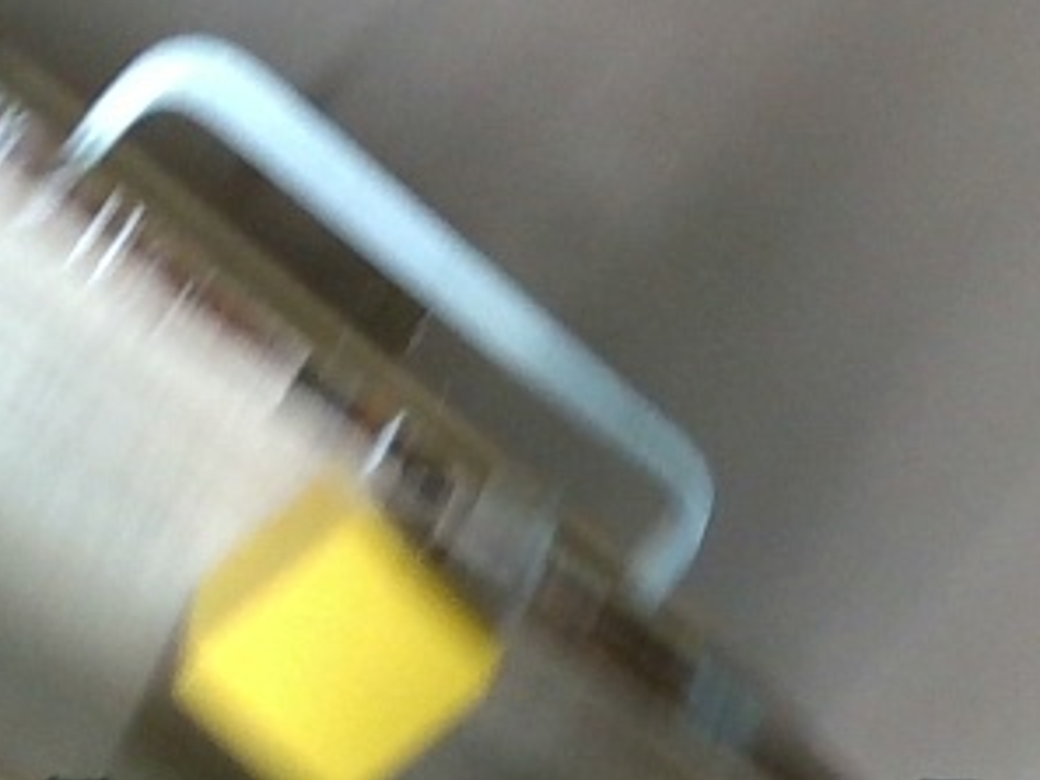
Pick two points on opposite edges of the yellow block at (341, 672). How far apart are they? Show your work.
True span: about 6.1 cm
Endpoints: (231, 556), (418, 754)
Apparent span = sqrt((418 - 231)^2 + (754 - 556)^2) = 272 px
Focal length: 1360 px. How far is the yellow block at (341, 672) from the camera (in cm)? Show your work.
Depth = focal length * true span / apparent span = 1360 * 6.1 / 272 = 30.5 cm
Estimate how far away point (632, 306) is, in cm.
47.0
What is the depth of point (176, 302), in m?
0.25
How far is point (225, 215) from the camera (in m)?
0.43
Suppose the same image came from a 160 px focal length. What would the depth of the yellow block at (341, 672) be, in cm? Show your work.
Depth = focal length * true span / apparent span = 160 * 6.1 / 272 = 3.6 cm
